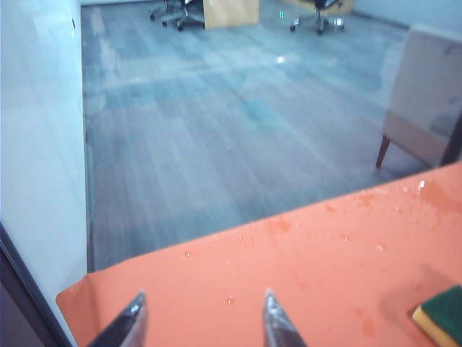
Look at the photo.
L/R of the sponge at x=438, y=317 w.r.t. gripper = right
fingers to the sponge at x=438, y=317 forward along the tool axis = 17.6cm
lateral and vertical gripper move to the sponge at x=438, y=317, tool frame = right: 22.8cm and down: 23.2cm
